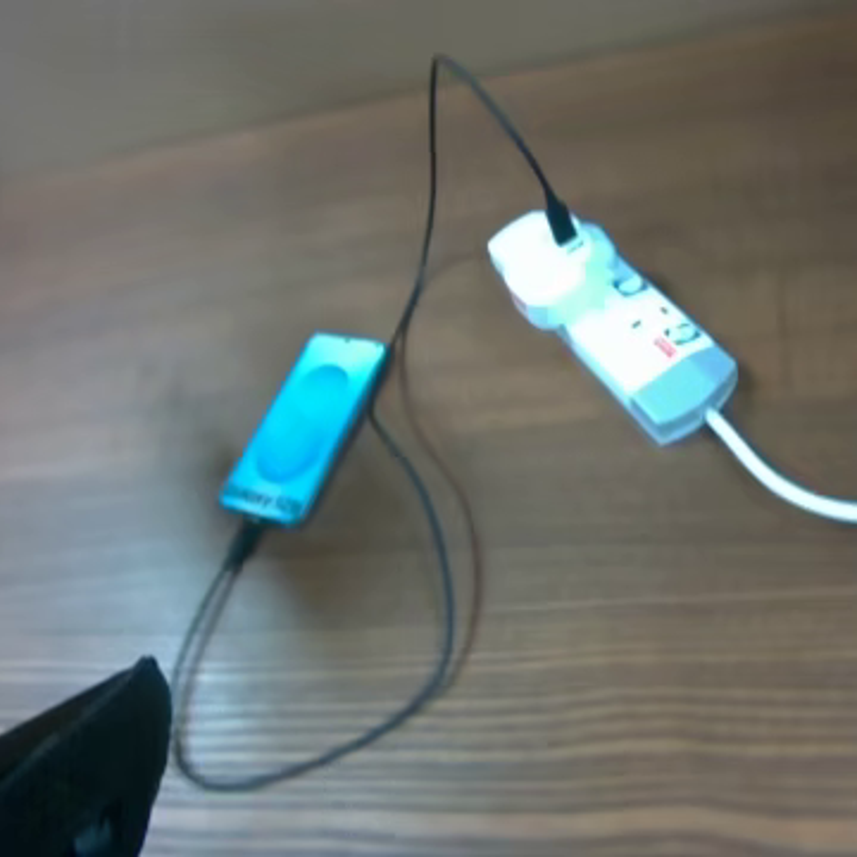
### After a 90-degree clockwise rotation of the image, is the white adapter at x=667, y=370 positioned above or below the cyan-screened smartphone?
Below

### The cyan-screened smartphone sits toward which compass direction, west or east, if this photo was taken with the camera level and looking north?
West

